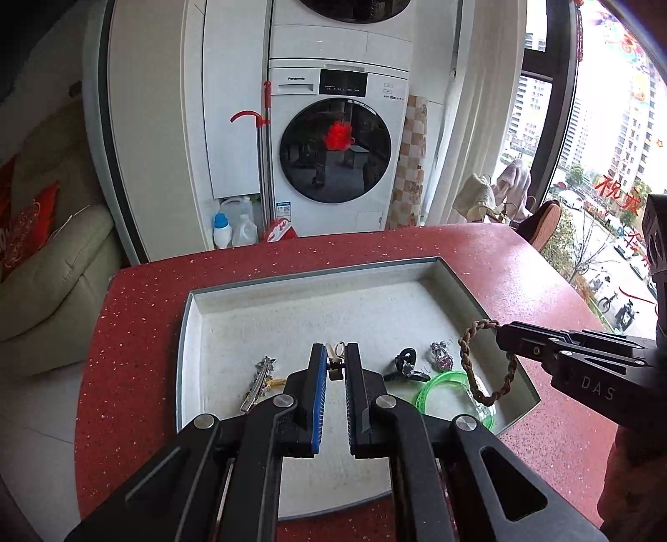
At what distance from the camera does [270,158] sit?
791 mm

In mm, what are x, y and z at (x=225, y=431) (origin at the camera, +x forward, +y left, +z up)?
(65, 34, -45)

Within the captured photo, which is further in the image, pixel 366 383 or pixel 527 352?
pixel 527 352

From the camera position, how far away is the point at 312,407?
0.07 m

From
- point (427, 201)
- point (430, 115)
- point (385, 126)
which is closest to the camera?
point (385, 126)

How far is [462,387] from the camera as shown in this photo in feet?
0.68

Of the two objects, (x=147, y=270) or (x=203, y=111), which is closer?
(x=147, y=270)

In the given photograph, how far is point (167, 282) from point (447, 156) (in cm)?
120.9

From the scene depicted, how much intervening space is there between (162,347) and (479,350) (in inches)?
13.19

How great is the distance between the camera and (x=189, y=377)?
0.18 metres

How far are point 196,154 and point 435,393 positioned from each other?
3.063ft

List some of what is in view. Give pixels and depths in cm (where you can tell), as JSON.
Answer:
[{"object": "grey tray", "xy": [190, 333], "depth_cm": 21.2}, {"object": "silver barrette", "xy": [259, 382], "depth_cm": 19.5}, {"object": "beige sofa", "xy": [49, 267]}, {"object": "silver charm", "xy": [441, 357], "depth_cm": 22.2}, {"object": "green bangle", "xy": [442, 385]}, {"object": "small pale hair clip", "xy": [335, 355]}]

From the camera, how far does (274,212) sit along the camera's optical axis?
3.655 feet

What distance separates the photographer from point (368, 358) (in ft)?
0.75

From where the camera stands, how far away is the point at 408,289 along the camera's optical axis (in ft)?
0.99

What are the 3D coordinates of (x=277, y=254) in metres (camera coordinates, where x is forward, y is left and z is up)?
(0.342, 0.080, 0.041)

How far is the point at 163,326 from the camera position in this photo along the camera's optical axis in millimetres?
239

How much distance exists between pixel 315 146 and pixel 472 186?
645 mm
